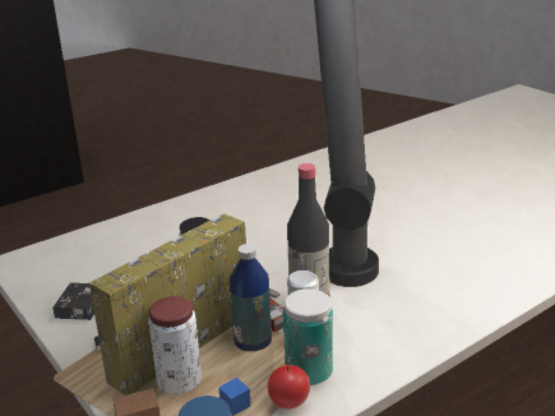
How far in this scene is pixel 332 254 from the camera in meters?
1.503

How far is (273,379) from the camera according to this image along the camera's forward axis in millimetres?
1141

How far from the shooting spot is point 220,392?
1.161 metres

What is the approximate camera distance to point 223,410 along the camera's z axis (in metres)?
1.020

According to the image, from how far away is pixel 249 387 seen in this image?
1.208 meters

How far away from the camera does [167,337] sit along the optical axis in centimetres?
114.2

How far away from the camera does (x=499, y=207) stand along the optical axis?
1732mm

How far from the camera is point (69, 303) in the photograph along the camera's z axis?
1.401 meters

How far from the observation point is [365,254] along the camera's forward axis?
4.810ft
